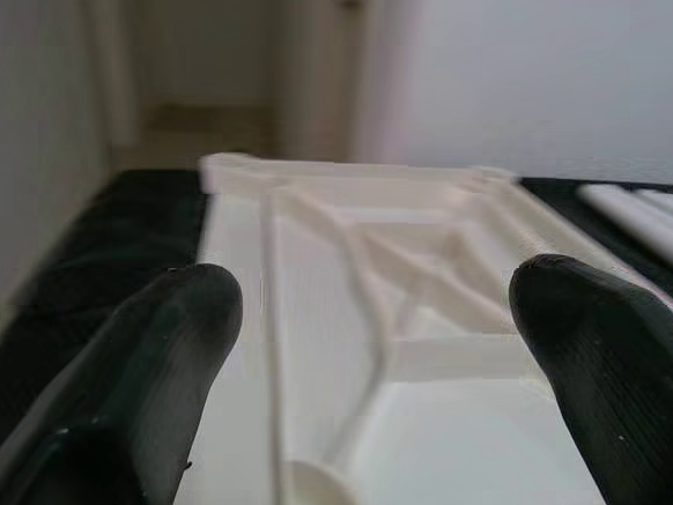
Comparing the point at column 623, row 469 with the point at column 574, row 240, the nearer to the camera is the point at column 623, row 469.
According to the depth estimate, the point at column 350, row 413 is 0.249 m from the camera.
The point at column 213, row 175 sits 0.487 m from the camera.
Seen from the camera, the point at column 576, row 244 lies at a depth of 0.432 m.
